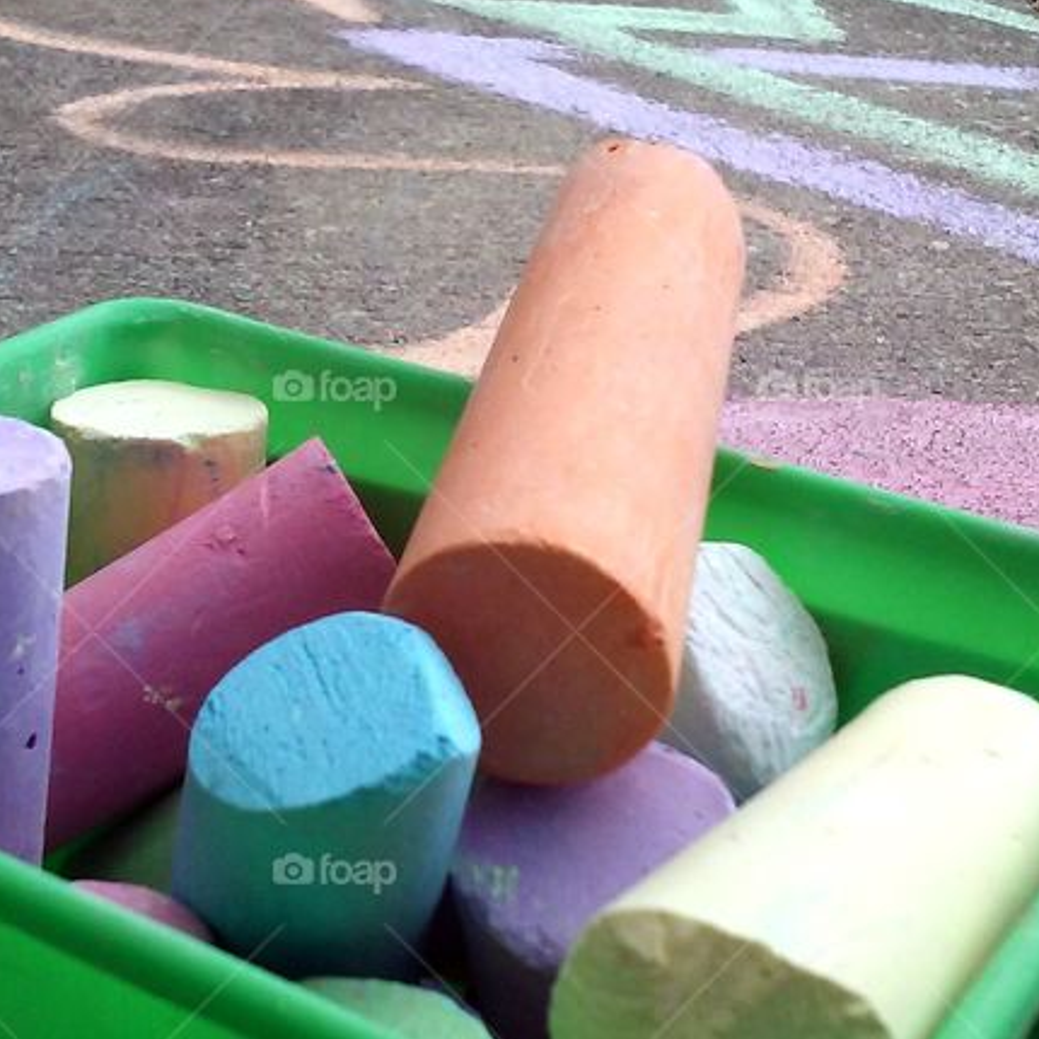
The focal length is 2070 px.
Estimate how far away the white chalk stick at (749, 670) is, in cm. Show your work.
Edges: (743, 545), (744, 801)
True span ≈ 2.5 cm
Span in the image = √((744 - 743)² + (801 - 545)²) = 256 px
Distance = focal length × true span / span in the image = 2070 × 2.5 / 256 = 20.2 cm
